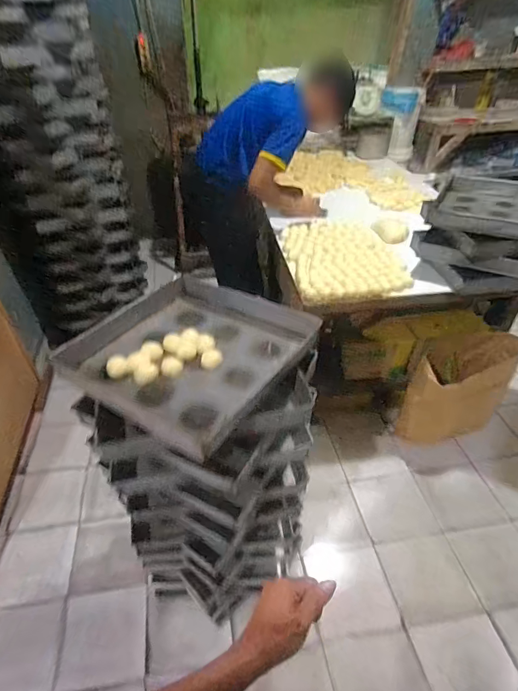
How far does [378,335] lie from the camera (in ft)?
5.610

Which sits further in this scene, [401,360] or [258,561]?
[401,360]

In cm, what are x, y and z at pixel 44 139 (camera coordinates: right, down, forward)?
(-91.4, -85.4, 175.8)

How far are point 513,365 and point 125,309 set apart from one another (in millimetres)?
1620

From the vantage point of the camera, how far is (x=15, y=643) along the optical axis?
119.9 centimetres

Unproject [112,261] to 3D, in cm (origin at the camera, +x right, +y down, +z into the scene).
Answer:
(-84.0, -45.8, 227.9)

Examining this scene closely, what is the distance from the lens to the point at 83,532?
1.515 meters

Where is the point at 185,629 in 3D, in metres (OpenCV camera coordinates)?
(-0.260, 1.013, 1.233)

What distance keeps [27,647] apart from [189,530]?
89.5 cm

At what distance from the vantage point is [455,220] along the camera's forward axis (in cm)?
161.4

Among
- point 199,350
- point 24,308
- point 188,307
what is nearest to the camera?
point 199,350

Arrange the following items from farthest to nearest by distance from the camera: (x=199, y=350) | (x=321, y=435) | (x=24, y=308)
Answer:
(x=24, y=308), (x=321, y=435), (x=199, y=350)

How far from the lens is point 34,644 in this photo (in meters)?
1.208

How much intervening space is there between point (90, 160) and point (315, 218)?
1.118 m

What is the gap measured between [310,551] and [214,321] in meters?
1.046

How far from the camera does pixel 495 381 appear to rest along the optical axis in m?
1.766

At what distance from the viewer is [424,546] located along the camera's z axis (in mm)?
1484

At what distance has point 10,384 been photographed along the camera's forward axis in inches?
61.48

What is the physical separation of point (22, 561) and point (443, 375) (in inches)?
78.30

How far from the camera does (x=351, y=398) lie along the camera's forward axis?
1.955 metres

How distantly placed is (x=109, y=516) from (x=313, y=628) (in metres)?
0.921

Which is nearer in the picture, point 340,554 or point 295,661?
point 295,661

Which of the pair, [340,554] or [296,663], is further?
[340,554]
